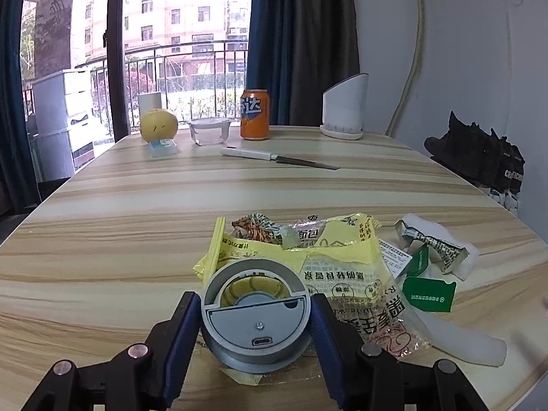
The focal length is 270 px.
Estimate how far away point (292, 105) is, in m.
1.156
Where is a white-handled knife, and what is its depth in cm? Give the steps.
Location: (240, 153)
Edges: (220, 150), (332, 165)
Size in pixels = sqrt((332 - 220)^2 + (165 - 150)^2) = 113 px
Actual size: about 19.6 cm
Depth = focal length * actual size / size in pixels = 270 * 19.6 / 113 = 46.8 cm
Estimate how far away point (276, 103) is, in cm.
118.2
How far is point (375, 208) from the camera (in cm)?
29.4
